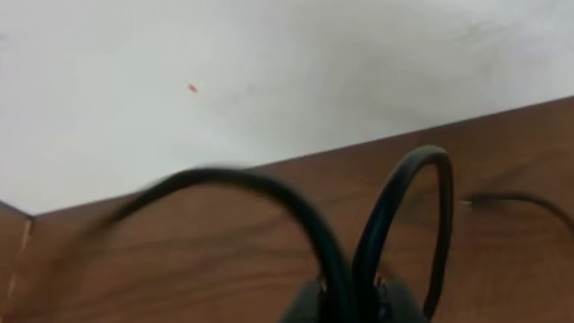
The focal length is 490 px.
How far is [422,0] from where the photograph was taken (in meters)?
0.40

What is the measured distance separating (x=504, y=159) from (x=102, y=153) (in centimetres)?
46.5

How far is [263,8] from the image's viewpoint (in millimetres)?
409

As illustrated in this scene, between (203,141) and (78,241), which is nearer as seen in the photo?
(203,141)

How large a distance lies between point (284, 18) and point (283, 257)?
276 millimetres

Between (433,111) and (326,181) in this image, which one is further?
(326,181)

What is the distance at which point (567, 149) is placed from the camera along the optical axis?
49.3 centimetres

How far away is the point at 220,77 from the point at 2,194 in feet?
1.26

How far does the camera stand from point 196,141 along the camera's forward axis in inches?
23.24

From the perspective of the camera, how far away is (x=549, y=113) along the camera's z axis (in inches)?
20.44

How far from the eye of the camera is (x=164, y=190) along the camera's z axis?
682mm

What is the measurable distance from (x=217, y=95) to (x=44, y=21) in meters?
0.16

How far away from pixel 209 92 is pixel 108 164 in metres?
0.20

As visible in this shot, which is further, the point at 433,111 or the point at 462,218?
the point at 433,111

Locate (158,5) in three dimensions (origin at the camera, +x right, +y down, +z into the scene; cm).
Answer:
(-10.3, -12.8, 40.9)

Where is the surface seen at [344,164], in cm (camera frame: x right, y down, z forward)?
(7.2, 0.3, 59.2)

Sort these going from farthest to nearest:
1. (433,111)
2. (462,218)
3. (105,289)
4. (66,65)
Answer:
(105,289)
(433,111)
(462,218)
(66,65)

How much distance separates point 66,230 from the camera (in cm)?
71.5

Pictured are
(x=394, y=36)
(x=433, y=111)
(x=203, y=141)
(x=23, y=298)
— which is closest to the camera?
(x=394, y=36)

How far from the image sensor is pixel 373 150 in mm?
586

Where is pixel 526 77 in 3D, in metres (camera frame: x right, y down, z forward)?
(0.256, -0.090, 0.489)

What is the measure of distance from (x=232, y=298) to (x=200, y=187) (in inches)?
6.27

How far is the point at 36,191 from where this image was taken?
2.266 ft
